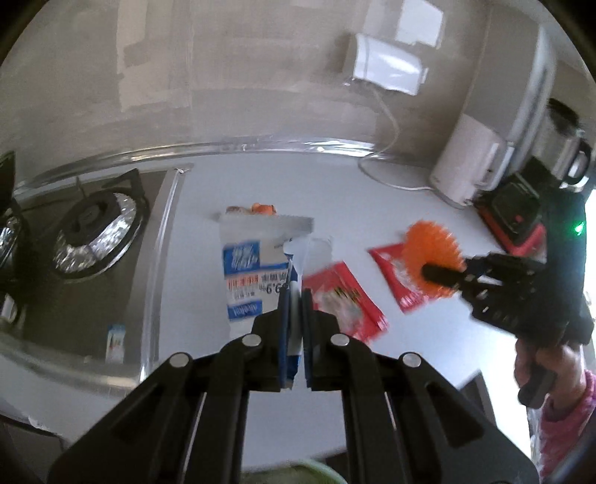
Question: Tell me which of the surface at <436, 358> and the surface at <315, 163> sits nearer to the lens.
[A] the surface at <315, 163> [B] the surface at <436, 358>
Answer: B

Question: Need depth of the surface at <244, 172> from the camera.
[A] 77 inches [B] 37 inches [C] 18 inches [D] 9 inches
Answer: C

Question: From this vantage point, how far off is the surface at <179, 94>?
[A] 8 inches [B] 5 inches [C] 15 inches [D] 3 inches
Answer: C

Question: Which of these two is further from the camera: the surface at <182, 61>, the surface at <268, 298>?
[A] the surface at <182, 61> [B] the surface at <268, 298>
Answer: A

